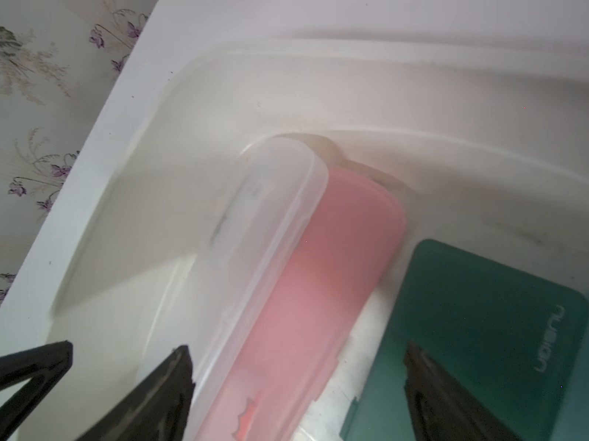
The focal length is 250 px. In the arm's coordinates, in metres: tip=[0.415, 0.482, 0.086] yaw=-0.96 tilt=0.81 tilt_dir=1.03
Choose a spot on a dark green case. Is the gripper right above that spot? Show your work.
Dark green case: at (474, 324)
Where the gripper would land: (342, 334)
Error right in the picture ≈ 0.066 m
Error up in the picture ≈ 0.011 m
Picture right, in the arm's axes = (cos(yaw), sin(yaw)) = (cos(-0.96), sin(-0.96)) = (0.574, -0.819)
Picture up, in the arm's axes = (-sin(yaw), cos(yaw)) = (0.819, 0.574)
Move = error right × picture right + error up × picture up = 0.066 × (0.574, -0.819) + 0.011 × (0.819, 0.574) = (0.047, -0.048) m
Target = tip + move = (0.415, 0.482) + (0.047, -0.048) = (0.462, 0.434) m
Length of the move = √(0.047² + (-0.048)²) = 0.067 m
Lined up (within 0.02 m)? 0.067 ≥ 0.02, so no
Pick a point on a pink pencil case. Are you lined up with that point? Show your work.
Pink pencil case: at (320, 267)
Where the gripper would land: (342, 334)
Error right in the picture ≈ -0.014 m
Error up in the picture ≈ 0.039 m
Picture right, in the arm's axes = (cos(yaw), sin(yaw)) = (cos(-0.96), sin(-0.96)) = (0.574, -0.819)
Picture up, in the arm's axes = (-sin(yaw), cos(yaw)) = (0.819, 0.574)
Move = error right × picture right + error up × picture up = -0.014 × (0.574, -0.819) + 0.039 × (0.819, 0.574) = (0.024, 0.034) m
Target = tip + move = (0.415, 0.482) + (0.024, 0.034) = (0.439, 0.516) m
Length of the move = √(0.024² + 0.034²) = 0.042 m
Lined up (within 0.02 m)? 0.042 ≥ 0.02, so no
